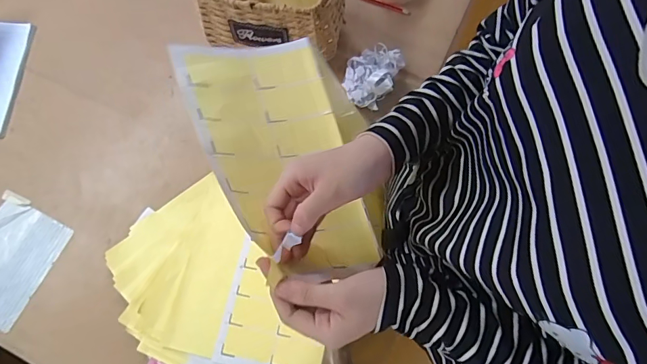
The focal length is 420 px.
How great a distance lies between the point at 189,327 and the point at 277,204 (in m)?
0.411

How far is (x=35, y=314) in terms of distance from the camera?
70.0 cm

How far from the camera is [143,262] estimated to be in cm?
72.1

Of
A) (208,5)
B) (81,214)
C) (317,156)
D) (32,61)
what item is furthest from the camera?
(32,61)

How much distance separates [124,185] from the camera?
2.568 feet

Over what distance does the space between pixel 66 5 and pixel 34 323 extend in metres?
0.636

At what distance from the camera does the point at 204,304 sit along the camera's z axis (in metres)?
0.688

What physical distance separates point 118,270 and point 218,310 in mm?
192

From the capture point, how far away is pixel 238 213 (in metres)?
0.389

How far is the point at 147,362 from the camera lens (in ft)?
2.247

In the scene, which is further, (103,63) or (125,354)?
(103,63)

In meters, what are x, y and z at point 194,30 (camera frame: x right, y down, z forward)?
(-0.257, -0.302, 0.827)

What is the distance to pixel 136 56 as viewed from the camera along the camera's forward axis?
2.736 feet

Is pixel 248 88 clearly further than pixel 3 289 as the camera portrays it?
No

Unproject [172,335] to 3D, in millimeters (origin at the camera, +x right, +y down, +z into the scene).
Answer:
(-243, 248, 669)

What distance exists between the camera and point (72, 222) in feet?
2.486

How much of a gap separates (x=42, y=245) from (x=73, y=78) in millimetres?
334

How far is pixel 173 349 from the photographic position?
2.191 feet

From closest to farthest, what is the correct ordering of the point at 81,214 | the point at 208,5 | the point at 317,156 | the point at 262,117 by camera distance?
the point at 317,156 < the point at 262,117 < the point at 208,5 < the point at 81,214

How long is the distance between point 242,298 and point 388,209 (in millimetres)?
322

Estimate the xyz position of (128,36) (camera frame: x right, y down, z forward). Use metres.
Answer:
(-0.396, -0.296, 0.846)

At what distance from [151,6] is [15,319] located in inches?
25.26
